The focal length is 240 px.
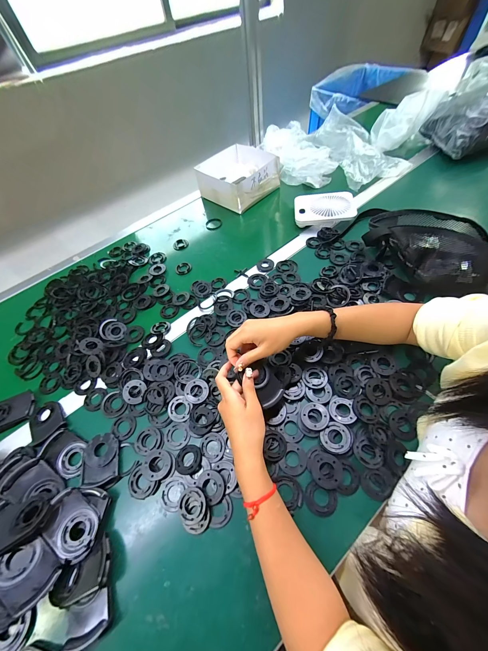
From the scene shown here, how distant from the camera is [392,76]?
1.401 metres

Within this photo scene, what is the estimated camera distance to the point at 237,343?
397 millimetres

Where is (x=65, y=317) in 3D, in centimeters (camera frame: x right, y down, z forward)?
(-43.9, -2.0, 60.2)

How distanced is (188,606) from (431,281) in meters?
0.671

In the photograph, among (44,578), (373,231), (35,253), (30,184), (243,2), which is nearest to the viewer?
(44,578)

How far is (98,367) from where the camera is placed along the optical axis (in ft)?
1.608

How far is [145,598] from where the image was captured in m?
0.318

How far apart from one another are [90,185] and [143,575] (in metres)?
1.817

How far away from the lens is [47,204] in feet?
4.682

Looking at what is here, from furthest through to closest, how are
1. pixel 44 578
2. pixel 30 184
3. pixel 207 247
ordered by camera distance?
pixel 30 184, pixel 207 247, pixel 44 578

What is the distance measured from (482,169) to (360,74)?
1345 millimetres

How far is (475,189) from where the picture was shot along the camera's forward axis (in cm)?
74.0

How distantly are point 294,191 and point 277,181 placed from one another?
7.3cm

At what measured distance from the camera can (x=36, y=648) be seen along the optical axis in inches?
11.85

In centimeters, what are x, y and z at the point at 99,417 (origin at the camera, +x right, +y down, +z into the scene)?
(-26.6, 16.8, 45.0)

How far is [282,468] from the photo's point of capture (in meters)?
0.376

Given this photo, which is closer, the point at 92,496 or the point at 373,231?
the point at 92,496

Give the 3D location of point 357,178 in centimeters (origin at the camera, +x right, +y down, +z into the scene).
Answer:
(35.5, -46.0, 76.5)

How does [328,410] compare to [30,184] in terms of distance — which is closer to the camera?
[328,410]

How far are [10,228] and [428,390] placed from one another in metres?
2.048

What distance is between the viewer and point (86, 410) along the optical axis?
463 millimetres

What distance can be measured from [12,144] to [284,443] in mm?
1789
